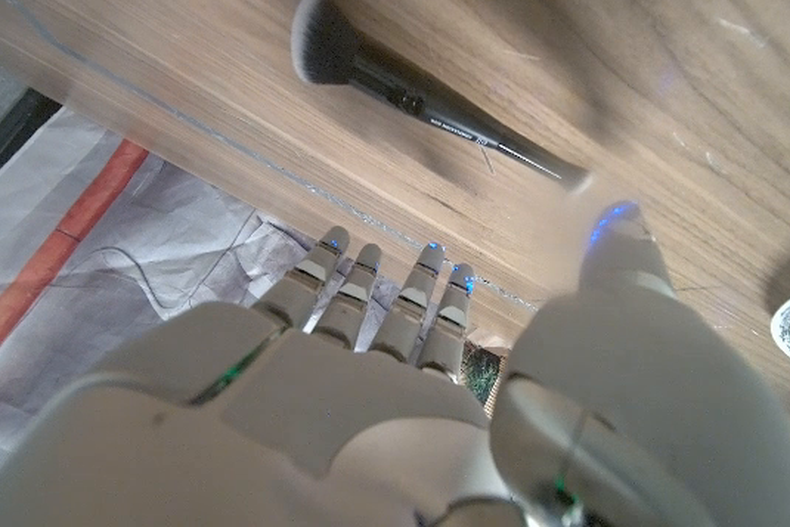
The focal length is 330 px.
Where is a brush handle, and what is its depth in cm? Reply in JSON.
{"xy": [387, 77], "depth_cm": 15.1}
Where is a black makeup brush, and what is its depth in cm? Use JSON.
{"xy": [337, 56], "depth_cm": 15.1}
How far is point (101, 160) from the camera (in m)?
0.535
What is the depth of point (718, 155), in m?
0.126
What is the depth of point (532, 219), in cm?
22.3
